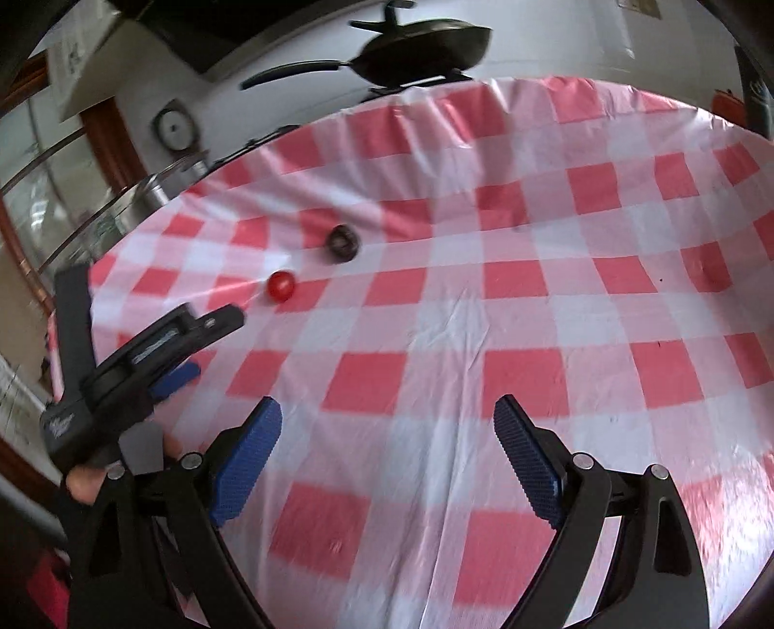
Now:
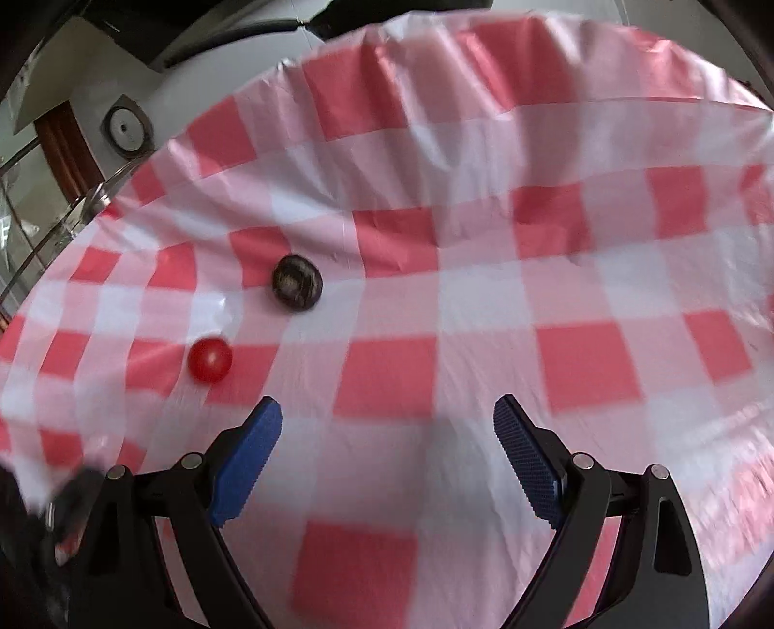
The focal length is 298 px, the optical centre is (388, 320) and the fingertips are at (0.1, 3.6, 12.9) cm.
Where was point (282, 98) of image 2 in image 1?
[343, 132]
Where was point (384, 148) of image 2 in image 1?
[400, 164]
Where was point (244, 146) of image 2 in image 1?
[315, 157]
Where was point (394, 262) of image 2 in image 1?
[405, 232]
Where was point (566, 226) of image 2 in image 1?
[511, 209]
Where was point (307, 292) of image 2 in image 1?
[350, 249]
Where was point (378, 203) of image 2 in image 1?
[396, 196]
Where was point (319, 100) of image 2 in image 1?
[364, 135]
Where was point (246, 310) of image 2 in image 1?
[306, 260]
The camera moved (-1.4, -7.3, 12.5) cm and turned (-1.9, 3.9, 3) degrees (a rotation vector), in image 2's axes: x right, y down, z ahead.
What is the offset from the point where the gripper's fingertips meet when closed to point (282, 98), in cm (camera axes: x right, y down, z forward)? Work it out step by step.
Same point in image 1: (343, 132)
Lens distortion: too large to triangulate
Estimated depth ≈ 13.5 cm
Right of the camera ≈ -6.4 cm
Down from the camera ≈ -13.5 cm
Offset = (right, down, depth) - fingertips = (-6.4, -13.5, 13.5) - (0.1, 3.6, 12.9) = (-6.5, -17.1, 0.6) cm
Between the fingers? no
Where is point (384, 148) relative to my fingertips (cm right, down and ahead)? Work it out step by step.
Same point in image 1: (400, 164)
Lens distortion: too large to triangulate
Estimated depth ≈ 15.5 cm
Right of the camera ≈ -0.3 cm
Down from the camera ≈ -10.2 cm
Offset = (right, down, depth) - fingertips = (-0.3, -10.2, 15.5) - (0.1, 3.6, 12.9) = (-0.4, -13.8, 2.6) cm
Between the fingers? no
